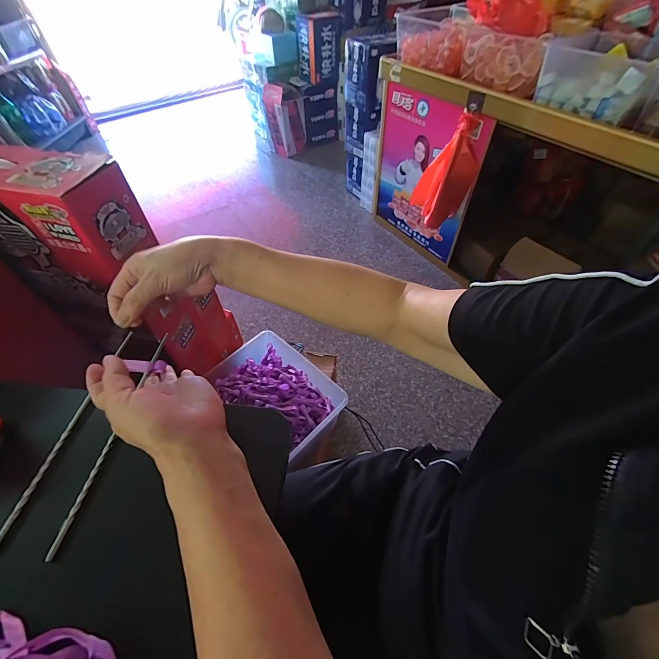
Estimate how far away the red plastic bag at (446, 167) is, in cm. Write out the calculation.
Edge pixels: (480, 118), (421, 215)
True span ~ 44.2 cm
Apparent span = sqrt((480 - 421)**2 + (215 - 118)**2) = 114 px
Focal length ~ 320 px
Depth = focal length * true span / apparent span = 320 * 44.2 / 114 = 124.1 cm
